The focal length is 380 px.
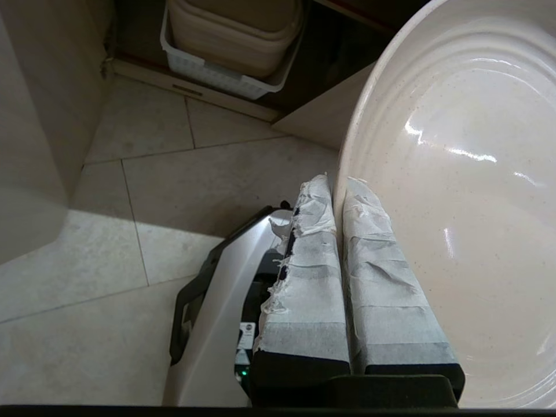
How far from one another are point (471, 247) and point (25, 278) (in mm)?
993

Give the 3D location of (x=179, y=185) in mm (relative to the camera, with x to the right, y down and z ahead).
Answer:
(-251, -60, 991)

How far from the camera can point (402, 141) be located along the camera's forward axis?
14.5cm

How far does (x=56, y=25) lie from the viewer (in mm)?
498

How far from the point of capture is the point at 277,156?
41.76 inches

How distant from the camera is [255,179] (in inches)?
41.12

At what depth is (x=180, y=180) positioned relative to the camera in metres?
0.991

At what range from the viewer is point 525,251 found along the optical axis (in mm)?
158

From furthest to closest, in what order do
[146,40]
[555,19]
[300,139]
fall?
[300,139], [146,40], [555,19]

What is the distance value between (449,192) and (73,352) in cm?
100.6

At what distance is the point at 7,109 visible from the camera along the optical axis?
44.8 cm

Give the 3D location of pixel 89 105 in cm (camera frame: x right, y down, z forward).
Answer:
(-37.2, -20.4, 77.0)

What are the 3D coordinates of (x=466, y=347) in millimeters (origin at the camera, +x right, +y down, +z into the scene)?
(78, 58, 149)

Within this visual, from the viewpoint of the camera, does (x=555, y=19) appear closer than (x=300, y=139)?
Yes

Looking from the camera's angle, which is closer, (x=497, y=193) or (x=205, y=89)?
(x=497, y=193)

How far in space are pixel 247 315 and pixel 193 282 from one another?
0.142m

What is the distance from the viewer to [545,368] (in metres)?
0.154

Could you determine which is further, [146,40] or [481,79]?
[146,40]

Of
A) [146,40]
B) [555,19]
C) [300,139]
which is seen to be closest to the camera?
[555,19]

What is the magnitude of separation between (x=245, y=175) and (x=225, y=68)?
1.090 feet

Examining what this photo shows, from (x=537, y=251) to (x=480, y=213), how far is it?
0.034 metres

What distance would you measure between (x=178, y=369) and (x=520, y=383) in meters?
0.753

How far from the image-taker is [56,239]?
88.2cm
